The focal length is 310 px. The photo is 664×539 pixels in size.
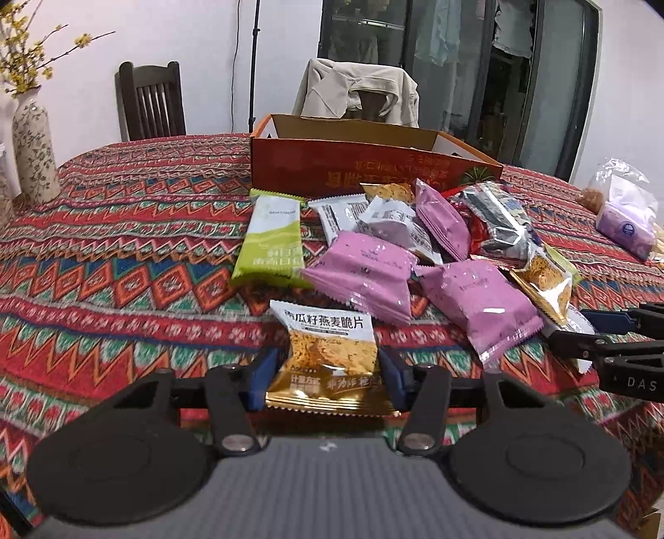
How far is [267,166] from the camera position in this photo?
1.079ft

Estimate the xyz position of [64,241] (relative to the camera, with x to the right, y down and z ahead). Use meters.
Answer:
(-0.280, -0.037, 0.237)

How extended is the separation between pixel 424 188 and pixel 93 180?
1.644ft

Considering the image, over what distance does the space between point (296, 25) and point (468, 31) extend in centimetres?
143.1

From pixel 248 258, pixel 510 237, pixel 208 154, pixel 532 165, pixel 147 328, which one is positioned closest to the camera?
pixel 147 328

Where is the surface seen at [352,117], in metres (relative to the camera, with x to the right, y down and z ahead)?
(0.101, -0.691, 1.220)

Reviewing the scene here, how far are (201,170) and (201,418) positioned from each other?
0.39 meters

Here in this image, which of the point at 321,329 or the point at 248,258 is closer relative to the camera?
the point at 321,329

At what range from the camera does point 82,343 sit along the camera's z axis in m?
0.15

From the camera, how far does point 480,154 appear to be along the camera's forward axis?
0.40m

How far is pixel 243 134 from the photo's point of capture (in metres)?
0.64

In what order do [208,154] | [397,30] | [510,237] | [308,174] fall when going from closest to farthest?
[510,237] → [308,174] → [208,154] → [397,30]

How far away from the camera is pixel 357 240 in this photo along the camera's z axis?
0.740 ft

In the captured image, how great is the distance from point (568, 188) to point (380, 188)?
764 millimetres

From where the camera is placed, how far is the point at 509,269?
0.745 feet

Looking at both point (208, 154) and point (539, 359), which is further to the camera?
point (208, 154)

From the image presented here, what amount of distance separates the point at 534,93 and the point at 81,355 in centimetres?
275.8

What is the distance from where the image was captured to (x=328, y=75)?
1098 millimetres

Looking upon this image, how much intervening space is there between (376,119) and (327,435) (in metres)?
1.34

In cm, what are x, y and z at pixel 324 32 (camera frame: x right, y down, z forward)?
(-3.3, -151.6, 148.2)

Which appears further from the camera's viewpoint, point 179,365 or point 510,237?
point 510,237

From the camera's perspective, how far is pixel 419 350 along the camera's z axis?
0.18m

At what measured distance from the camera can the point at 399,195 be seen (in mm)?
305
